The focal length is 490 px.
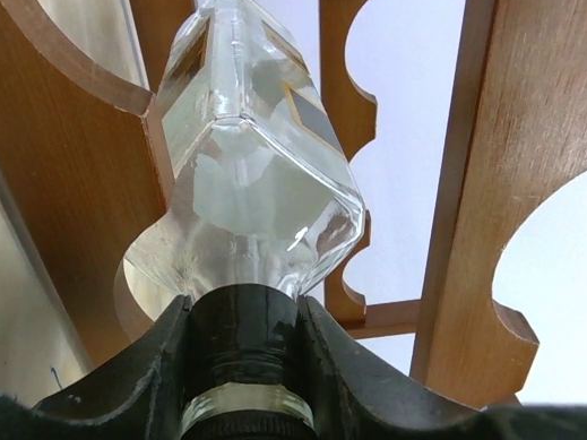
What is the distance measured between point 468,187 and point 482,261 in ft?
0.087

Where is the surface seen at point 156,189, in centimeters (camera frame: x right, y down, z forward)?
(-3.2, -0.7, 11.3)

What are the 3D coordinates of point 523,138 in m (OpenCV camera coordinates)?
(0.054, -0.019, 0.121)

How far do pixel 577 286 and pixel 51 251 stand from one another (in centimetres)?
66.1

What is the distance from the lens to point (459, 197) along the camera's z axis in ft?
0.427

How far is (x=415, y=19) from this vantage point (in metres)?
0.596

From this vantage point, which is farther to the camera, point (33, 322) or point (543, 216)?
point (543, 216)

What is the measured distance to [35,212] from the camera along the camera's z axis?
113mm

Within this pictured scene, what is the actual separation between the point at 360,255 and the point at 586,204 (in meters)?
0.283

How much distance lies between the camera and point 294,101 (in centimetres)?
16.3

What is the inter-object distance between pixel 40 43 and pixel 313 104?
0.097 metres

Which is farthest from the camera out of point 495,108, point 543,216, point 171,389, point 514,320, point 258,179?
point 543,216

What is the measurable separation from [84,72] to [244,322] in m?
0.066

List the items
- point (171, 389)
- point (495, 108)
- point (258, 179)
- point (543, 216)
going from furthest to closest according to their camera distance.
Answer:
point (543, 216), point (258, 179), point (495, 108), point (171, 389)

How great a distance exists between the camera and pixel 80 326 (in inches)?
5.37

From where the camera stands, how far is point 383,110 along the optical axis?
59.8 centimetres

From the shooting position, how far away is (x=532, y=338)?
168mm

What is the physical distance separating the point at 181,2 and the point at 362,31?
14.14 inches

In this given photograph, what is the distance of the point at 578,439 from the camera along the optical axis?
3.4 cm

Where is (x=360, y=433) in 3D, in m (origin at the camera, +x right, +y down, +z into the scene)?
(0.009, 0.031, 0.070)

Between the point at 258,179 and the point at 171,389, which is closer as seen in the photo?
the point at 171,389

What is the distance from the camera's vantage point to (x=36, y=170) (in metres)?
0.107

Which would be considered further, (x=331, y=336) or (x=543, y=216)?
(x=543, y=216)
